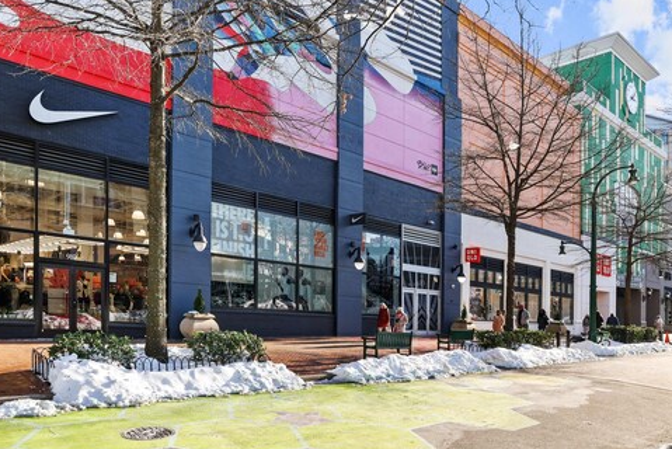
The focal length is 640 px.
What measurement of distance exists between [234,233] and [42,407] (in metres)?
13.8

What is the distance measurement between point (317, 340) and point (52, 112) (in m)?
11.8

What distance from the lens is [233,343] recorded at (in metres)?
12.0

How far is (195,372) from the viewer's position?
1086cm

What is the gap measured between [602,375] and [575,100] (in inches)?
1046

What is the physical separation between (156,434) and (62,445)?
3.66 ft

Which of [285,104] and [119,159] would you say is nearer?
[119,159]

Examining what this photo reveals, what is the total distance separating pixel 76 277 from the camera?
17717mm

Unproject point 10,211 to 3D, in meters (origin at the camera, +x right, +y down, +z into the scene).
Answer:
(-8.50, -0.34, 16.15)

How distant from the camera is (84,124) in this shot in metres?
17.7

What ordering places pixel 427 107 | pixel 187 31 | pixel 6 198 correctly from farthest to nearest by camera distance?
pixel 427 107
pixel 6 198
pixel 187 31

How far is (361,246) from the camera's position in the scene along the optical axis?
2679cm

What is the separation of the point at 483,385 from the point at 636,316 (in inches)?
1915

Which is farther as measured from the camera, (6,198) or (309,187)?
(309,187)

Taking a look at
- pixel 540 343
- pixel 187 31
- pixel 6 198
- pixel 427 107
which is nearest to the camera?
pixel 187 31

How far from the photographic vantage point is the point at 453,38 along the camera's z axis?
108ft

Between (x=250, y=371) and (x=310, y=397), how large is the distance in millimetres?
1348

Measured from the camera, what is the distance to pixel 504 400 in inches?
455

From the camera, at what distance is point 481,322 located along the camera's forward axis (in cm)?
3454

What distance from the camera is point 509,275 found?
20129 mm

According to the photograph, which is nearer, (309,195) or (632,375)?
(632,375)

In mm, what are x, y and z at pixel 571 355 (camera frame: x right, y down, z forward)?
(7632, 4247, 21391)

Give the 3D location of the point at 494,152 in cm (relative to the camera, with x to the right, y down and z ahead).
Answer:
(553, -254, 2258)
